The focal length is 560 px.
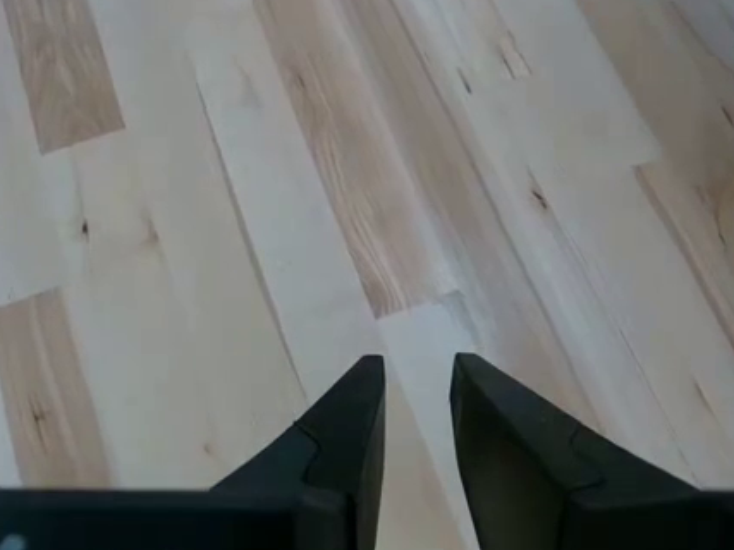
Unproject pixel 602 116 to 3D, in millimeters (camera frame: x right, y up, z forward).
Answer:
(127, 85, 301)

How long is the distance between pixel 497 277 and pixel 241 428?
142 millimetres

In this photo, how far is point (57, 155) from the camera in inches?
11.64

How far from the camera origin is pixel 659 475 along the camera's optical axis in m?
0.061

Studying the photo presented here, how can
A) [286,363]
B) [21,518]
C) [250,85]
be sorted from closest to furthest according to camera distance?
[21,518] < [286,363] < [250,85]

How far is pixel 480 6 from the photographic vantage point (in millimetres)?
322

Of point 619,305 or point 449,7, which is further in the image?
point 449,7

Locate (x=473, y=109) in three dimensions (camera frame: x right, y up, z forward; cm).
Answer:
(5.7, 8.9, 30.2)

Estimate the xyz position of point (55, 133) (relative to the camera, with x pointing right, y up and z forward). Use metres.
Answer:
(-0.166, 0.076, 0.299)

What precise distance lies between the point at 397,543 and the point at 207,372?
0.116 meters

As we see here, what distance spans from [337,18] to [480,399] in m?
0.291

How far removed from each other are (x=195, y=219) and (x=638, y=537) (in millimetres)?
268

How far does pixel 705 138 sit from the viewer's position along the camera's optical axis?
297 mm

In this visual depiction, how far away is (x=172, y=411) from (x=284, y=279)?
8.1cm

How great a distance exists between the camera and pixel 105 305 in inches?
10.72

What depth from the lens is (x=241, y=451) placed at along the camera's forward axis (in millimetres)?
253

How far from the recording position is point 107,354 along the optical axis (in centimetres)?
26.5

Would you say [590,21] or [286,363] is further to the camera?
[590,21]

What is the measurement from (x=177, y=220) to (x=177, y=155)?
0.037m

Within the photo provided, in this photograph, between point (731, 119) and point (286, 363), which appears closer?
point (286, 363)

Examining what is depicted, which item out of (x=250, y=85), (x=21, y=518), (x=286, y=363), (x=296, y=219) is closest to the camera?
(x=21, y=518)

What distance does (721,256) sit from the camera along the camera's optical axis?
27.8 centimetres

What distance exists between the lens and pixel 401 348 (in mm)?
266
